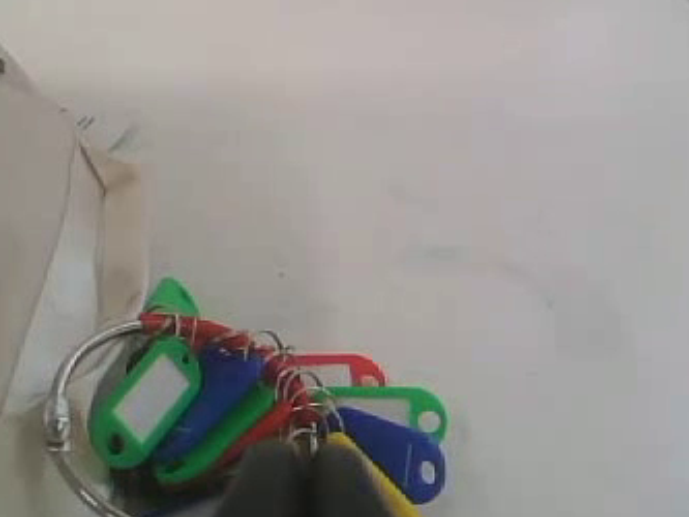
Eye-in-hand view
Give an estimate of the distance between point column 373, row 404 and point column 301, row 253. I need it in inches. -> approx. 3.9 in
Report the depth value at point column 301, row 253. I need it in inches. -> approx. 16.6 in
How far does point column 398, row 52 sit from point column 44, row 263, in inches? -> approx. 11.0 in
